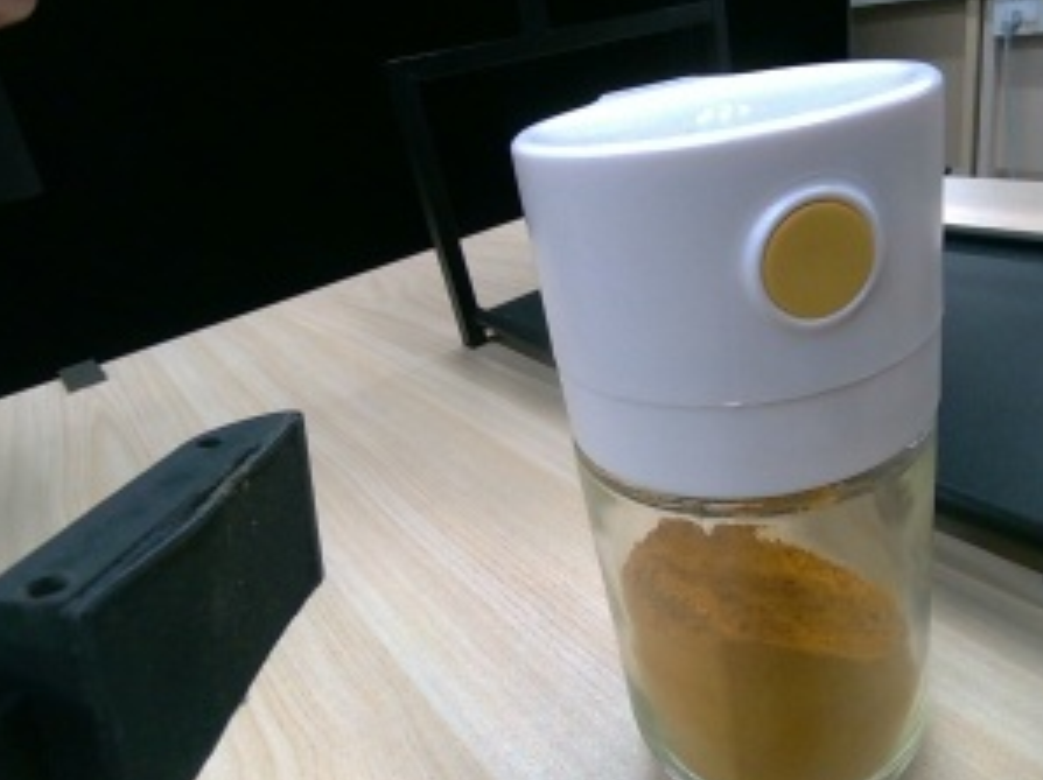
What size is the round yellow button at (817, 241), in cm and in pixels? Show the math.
True size: about 1.4 cm
Edges: (817, 201), (817, 316)
Apparent size = 316 - 201 = 115 px
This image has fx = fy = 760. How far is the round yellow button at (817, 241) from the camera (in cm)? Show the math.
Depth = focal length * true size / apparent size = 760 * 1.4 / 115 = 9.3 cm
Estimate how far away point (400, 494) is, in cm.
28.3
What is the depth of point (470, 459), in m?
0.30
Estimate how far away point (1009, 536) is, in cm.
20.4
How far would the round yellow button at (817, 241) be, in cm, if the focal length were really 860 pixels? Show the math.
Depth = focal length * true size / apparent size = 860 * 1.4 / 115 = 10.5 cm
